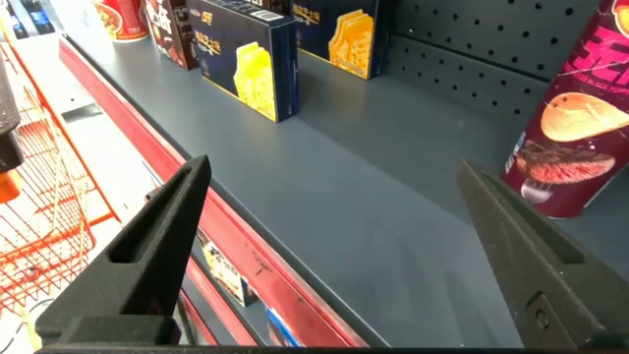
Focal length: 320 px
Operator: distance camera the spot at pixel <616, 336>
(A) 17.8 centimetres (B) 30.6 centimetres (C) 6.1 centimetres (D) 10.4 centimetres
Robot: (C) 6.1 centimetres
Operator: How much distance separates the camera from the red chips can at <570, 128>?
(A) 35.7 centimetres (B) 7.1 centimetres (C) 20.8 centimetres (D) 12.1 centimetres
Robot: (C) 20.8 centimetres
Operator: How much is the distance from the spot at pixel <258, 18> to the red chips can at <570, 128>?
(A) 27.1 centimetres (B) 93.9 centimetres (C) 174.8 centimetres (D) 50.5 centimetres
Robot: (A) 27.1 centimetres
Operator: I'd like the distance from the camera to the deck at <393, 197>.
(A) 45.8 centimetres (B) 17.1 centimetres (C) 10.4 centimetres (D) 28.0 centimetres
Robot: (D) 28.0 centimetres
Operator: Which has the larger depth value, the spot at pixel <258, 18> or the spot at pixel <515, 162>?
(A) the spot at pixel <515, 162> (B) the spot at pixel <258, 18>
Robot: (B) the spot at pixel <258, 18>
Operator: What's the distance to the spot at pixel <269, 163> from the camera position?
(A) 62.5 centimetres (B) 31.4 centimetres
Robot: (B) 31.4 centimetres
Operator: Give me the range from the camera to the spot at pixel <242, 329>.
(A) 202.7 centimetres (B) 59.9 centimetres (C) 110.1 centimetres
Robot: (B) 59.9 centimetres
Operator: what depth is the spot at pixel <383, 185> at
(A) 20.2 centimetres (B) 29.0 centimetres
Robot: (B) 29.0 centimetres
